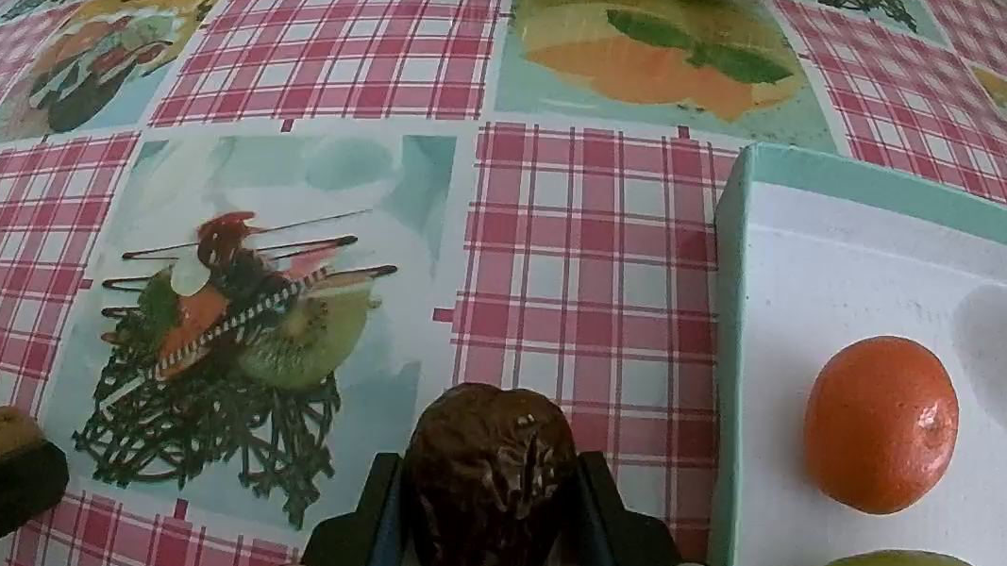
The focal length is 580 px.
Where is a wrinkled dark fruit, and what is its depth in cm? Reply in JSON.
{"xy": [488, 468], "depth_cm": 10.0}
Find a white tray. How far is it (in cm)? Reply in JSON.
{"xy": [834, 251], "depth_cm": 14.2}
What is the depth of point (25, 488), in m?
0.106
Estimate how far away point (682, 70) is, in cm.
17.7
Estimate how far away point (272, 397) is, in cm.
13.7
